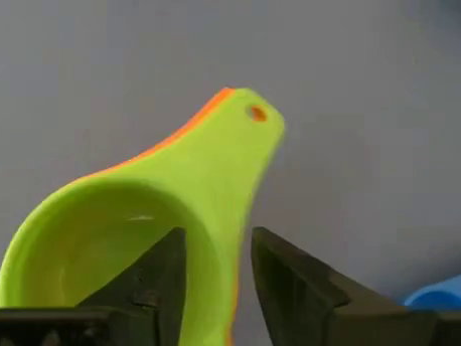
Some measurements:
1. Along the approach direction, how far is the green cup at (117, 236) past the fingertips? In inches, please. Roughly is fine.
I'd say 1 in.
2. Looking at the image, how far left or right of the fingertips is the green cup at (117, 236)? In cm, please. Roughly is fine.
It's 4 cm left.
